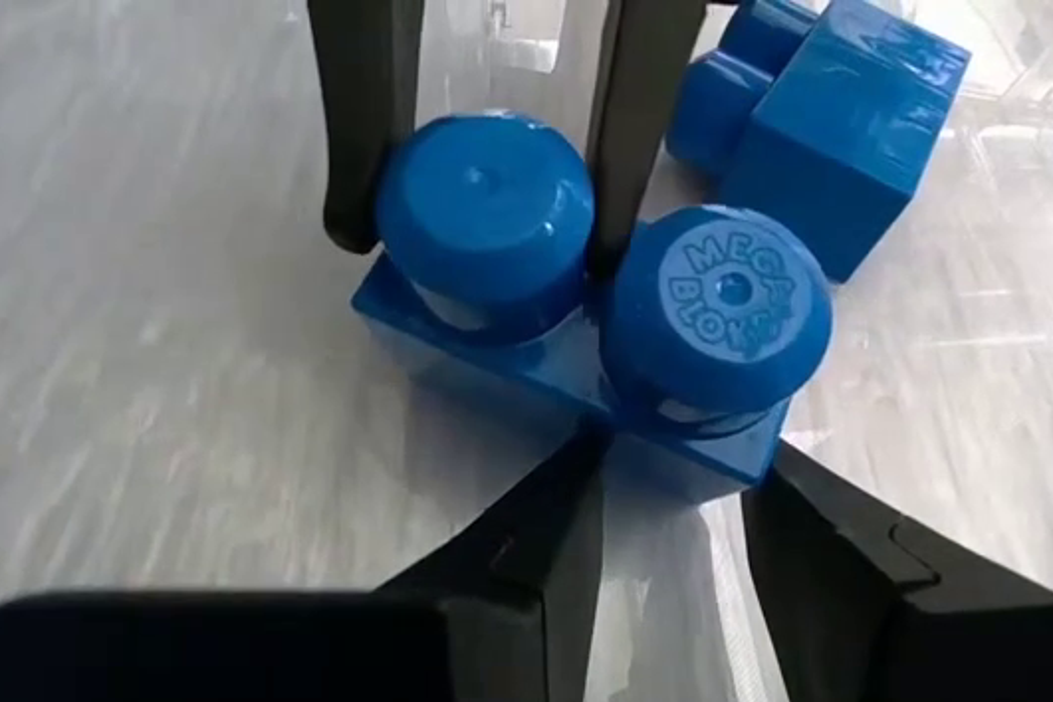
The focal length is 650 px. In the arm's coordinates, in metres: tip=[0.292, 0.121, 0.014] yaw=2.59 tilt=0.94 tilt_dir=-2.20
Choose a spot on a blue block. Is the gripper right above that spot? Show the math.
Blue block: pixel (816, 100)
Where the gripper would land: (674, 466)
Gap right in the image ≈ 0.031 m
Gap up in the image ≈ 0.077 m
Image right, in the arm's axes = (cos(yaw), sin(yaw)) = (cos(2.59), sin(2.59)) = (-0.852, 0.524)
Image up, in the arm's axes = (-sin(yaw), cos(yaw)) = (-0.524, -0.852)
Move = gap right × image right + gap up × image up = 0.031 × (-0.852, 0.524) + 0.077 × (-0.524, -0.852) = (-0.067, -0.049) m
Goal = tip + move = (0.292, 0.121) + (-0.067, -0.049) = (0.225, 0.072) m
Distance to move = √((-0.067)² + (-0.049)²) = 0.083 m
Lined up (within 0.02 m)? 0.083 ≥ 0.02, so no
